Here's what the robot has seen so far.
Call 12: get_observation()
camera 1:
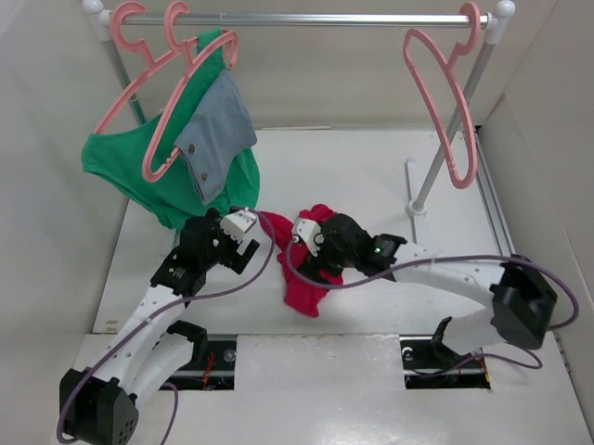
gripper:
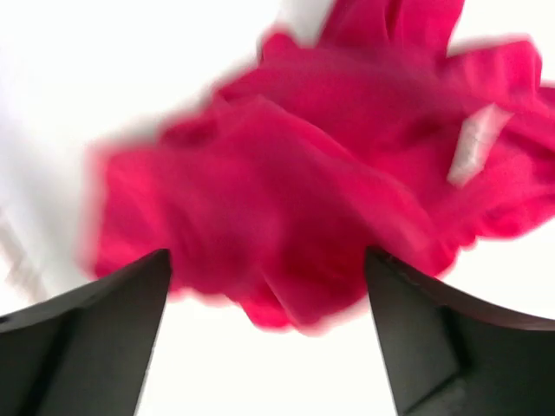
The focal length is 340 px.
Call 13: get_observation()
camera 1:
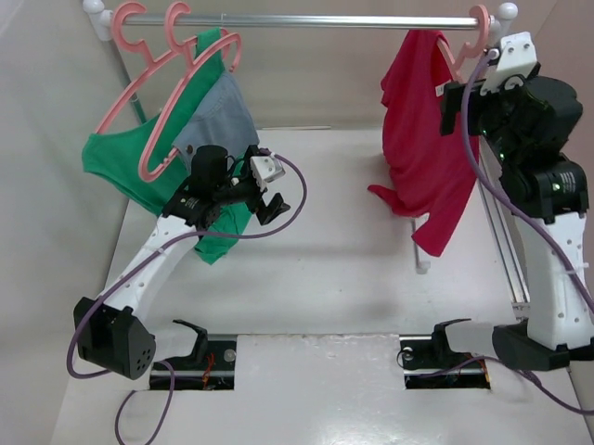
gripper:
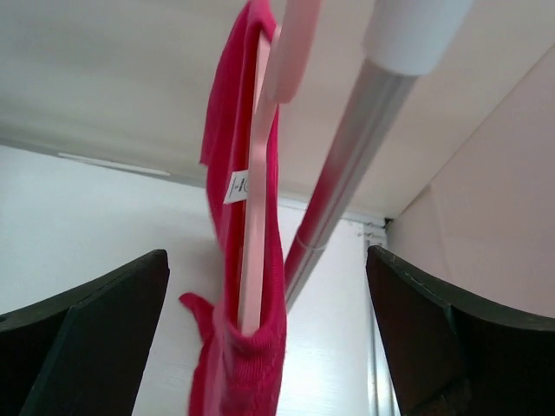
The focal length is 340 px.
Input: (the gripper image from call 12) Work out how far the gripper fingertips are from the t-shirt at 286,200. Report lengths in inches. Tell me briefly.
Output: Looks like 1.1 inches.
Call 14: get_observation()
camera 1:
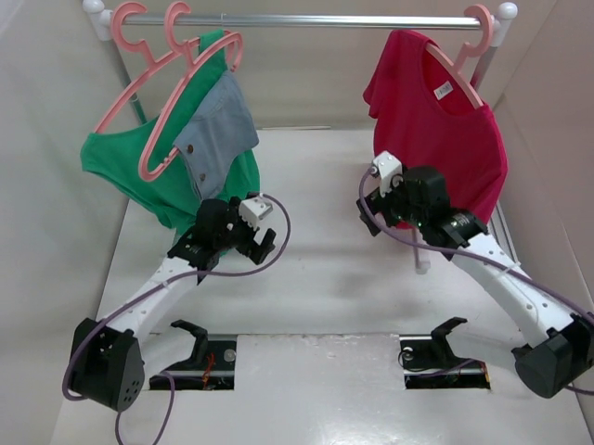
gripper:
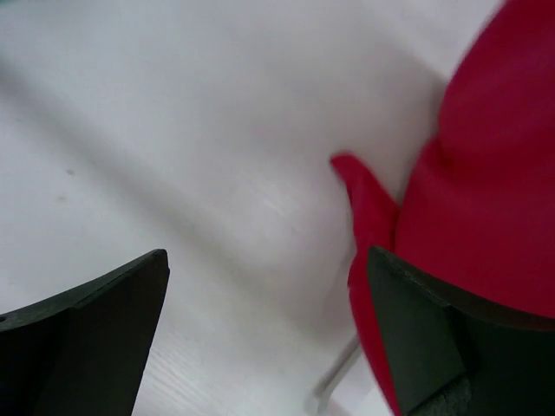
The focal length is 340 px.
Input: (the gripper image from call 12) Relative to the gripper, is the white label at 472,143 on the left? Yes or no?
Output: No.
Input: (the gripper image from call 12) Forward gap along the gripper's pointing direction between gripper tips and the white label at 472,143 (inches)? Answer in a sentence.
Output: It's 1.7 inches.
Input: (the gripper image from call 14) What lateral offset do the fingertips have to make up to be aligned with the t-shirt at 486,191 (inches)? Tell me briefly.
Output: Just about 6.5 inches right.
